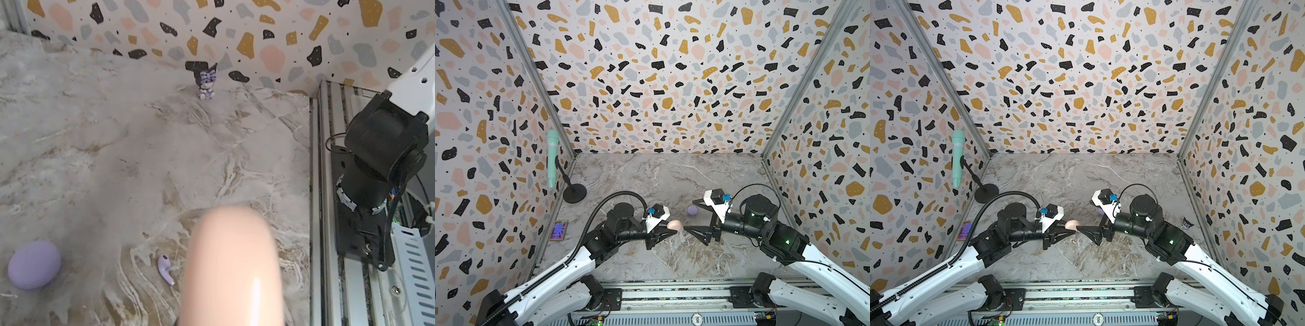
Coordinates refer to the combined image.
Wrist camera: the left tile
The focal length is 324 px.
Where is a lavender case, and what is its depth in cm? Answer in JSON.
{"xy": [34, 264], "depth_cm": 33.7}
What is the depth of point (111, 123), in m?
0.538
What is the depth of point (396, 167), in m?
0.376
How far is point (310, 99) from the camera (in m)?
0.672
